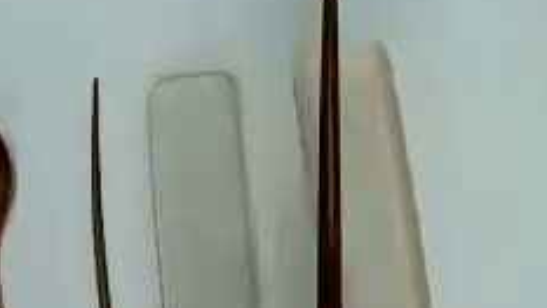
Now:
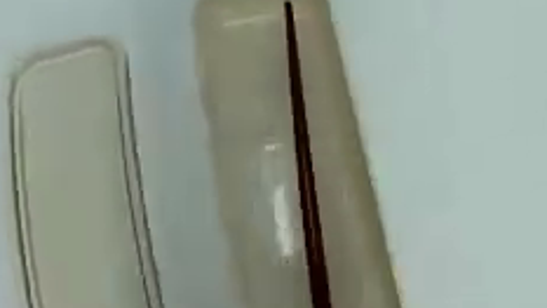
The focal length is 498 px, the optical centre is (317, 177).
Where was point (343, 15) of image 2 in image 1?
[402, 76]
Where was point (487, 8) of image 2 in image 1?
[506, 76]
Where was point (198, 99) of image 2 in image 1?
[295, 129]
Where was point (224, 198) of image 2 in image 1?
[310, 201]
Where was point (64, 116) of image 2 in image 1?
[192, 130]
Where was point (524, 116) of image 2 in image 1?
[524, 160]
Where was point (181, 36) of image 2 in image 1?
[284, 80]
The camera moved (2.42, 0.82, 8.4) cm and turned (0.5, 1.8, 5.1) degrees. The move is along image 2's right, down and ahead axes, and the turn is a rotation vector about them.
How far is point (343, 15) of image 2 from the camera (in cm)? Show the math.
Match in image 1: (402, 76)
Lens distortion: too large to triangulate
Depth by eye ≈ 20.6 cm
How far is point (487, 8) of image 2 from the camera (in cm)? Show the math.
Match in image 1: (506, 76)
Lens distortion: too large to triangulate
Depth by eye ≈ 21.4 cm
